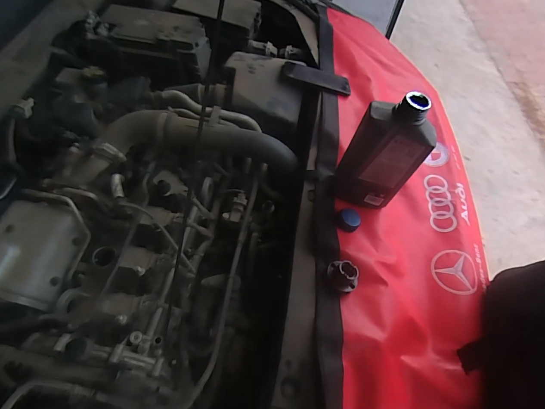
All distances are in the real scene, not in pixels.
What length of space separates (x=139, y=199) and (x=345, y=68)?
601 millimetres

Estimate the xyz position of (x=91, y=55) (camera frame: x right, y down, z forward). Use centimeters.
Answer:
(-46.6, -38.3, 80.3)

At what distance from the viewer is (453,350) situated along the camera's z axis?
51.2 cm

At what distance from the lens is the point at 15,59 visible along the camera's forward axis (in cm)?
62.1

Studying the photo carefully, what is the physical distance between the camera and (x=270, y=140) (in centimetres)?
63.6

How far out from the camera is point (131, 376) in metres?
0.42

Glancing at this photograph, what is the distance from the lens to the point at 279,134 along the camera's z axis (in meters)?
0.73

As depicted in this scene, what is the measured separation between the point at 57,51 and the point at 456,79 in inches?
33.06

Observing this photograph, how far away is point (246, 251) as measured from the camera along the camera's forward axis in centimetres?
60.3

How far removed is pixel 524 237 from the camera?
1.864 ft

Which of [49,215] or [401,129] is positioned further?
[49,215]

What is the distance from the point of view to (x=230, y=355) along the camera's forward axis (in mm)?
546

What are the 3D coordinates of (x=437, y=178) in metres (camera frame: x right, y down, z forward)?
(0.357, -0.055, 0.674)

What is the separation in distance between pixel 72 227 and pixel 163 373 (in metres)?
0.31

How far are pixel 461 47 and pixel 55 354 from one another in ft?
2.48

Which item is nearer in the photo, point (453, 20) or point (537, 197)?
point (453, 20)

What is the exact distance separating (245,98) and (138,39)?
313mm

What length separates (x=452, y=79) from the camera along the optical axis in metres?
0.53

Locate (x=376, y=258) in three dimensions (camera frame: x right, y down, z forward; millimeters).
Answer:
(179, 93, 536)

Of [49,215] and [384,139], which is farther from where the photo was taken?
[49,215]

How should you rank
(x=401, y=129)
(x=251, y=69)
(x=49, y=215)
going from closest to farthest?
(x=401, y=129)
(x=49, y=215)
(x=251, y=69)

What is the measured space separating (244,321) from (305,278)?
6.49 inches

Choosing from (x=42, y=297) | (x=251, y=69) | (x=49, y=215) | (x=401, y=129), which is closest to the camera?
(x=401, y=129)
